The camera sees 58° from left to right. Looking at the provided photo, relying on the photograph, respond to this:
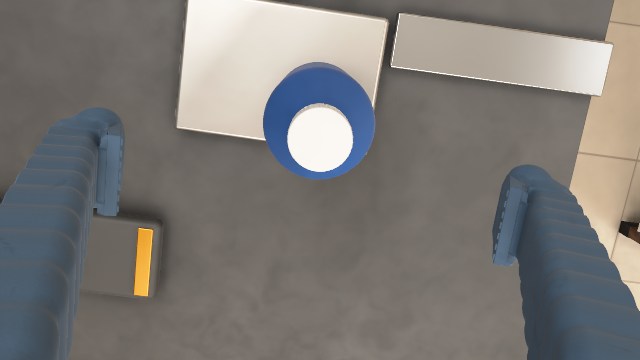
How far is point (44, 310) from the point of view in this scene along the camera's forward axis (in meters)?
0.108

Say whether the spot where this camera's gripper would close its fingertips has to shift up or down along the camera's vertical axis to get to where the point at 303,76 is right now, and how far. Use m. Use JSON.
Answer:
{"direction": "up", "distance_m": 0.076}

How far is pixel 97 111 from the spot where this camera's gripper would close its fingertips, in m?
0.111

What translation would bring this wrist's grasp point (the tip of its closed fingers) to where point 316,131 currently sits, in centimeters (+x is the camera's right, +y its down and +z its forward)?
(0.1, -3.1, 6.5)

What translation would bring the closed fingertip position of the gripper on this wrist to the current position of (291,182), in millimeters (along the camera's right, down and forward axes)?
(-27, 2, 313)

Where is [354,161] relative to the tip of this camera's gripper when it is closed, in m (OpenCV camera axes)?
(0.030, -0.014, 0.132)

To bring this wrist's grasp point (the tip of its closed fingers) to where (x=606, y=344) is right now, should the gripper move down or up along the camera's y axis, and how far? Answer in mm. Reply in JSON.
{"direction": "down", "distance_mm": 35}

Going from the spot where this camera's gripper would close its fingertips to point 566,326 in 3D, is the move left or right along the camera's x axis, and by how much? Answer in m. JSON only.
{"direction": "right", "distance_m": 0.061}

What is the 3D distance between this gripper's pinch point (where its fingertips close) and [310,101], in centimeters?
11.2

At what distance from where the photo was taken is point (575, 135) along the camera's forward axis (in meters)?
0.608

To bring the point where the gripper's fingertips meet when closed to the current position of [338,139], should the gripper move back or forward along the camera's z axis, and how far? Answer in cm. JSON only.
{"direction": "forward", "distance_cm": 6.6}

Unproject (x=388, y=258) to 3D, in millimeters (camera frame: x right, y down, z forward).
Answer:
(75, 86, 636)

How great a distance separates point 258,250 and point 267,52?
0.695 ft

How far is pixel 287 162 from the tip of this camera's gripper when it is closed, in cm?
13.1

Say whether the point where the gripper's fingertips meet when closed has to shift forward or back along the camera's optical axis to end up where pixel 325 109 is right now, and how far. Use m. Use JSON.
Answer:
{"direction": "forward", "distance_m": 0.062}

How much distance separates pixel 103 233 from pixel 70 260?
49.8 centimetres

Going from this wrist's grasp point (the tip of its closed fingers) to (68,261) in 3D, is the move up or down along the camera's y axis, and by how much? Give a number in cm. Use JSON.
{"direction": "down", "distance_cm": 1.9}

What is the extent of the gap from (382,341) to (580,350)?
558mm

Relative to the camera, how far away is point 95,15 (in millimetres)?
575

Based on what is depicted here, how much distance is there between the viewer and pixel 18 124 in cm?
59.9
